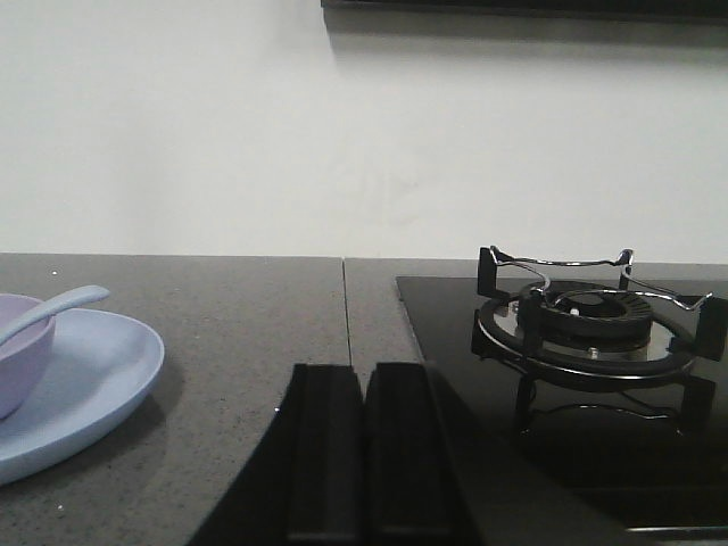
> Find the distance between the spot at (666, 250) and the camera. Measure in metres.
Around 0.754 m.
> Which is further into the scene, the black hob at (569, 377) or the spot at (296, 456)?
The black hob at (569, 377) is deeper.
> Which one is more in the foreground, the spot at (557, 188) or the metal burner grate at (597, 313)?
The metal burner grate at (597, 313), by the look of it.
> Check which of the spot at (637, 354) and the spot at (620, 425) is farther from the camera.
It would be the spot at (637, 354).
